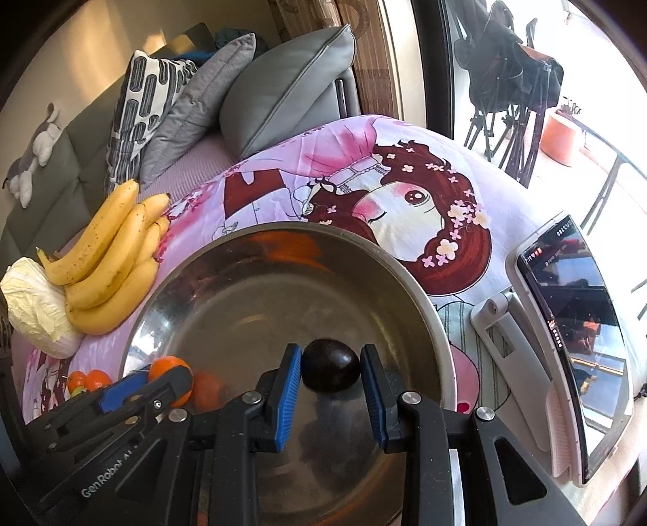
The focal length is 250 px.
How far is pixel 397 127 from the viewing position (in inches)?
11.75

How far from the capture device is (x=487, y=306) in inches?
5.22

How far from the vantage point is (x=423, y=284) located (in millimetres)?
161

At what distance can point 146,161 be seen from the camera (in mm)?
393

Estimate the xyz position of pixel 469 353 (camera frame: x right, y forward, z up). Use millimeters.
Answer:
(87, 132, -42)

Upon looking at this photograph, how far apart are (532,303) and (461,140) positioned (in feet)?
3.327

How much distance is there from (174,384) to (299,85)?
1.427 feet

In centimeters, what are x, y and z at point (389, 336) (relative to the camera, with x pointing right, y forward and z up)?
(3.7, 14.5, -3.1)

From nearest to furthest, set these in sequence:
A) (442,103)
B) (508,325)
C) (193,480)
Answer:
(193,480)
(508,325)
(442,103)

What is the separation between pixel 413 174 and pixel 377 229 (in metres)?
0.085

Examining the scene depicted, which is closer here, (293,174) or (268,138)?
(293,174)

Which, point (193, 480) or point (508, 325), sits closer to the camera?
point (193, 480)

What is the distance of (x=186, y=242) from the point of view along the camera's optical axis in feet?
0.867

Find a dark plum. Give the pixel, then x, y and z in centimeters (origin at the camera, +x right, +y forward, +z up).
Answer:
[330, 365], at (0.1, 11.2, -3.7)

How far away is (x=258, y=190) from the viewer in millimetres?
282

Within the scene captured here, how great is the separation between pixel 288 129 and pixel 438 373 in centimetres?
43.1

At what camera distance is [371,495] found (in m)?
0.097

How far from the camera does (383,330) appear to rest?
0.149 m
